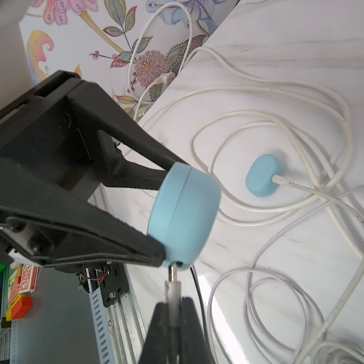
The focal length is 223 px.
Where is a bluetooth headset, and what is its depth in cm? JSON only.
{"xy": [184, 214], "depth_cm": 9.0}
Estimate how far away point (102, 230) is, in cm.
9.0
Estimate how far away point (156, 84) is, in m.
0.630
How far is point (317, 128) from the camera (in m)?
0.319
